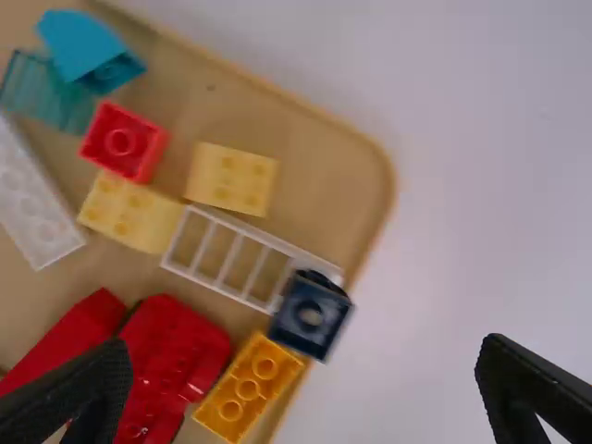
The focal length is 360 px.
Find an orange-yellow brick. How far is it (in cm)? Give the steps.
Position in the image: (247, 387)
Edge pixels: (226, 372), (270, 405)
Size in pixels = √((270 − 226)² + (405 − 372)²) = 55 px
Actual size ≈ 3.3 cm
Distance = focal length × actual size ÷ size in pixels = 360 × 3.3 ÷ 55 = 21.6 cm
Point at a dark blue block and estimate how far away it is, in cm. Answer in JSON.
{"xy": [311, 314], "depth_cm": 17.6}
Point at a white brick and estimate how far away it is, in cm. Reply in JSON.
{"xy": [35, 194], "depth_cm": 19.8}
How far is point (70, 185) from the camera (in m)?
0.209
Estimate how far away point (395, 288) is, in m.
0.229
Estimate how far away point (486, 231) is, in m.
0.227
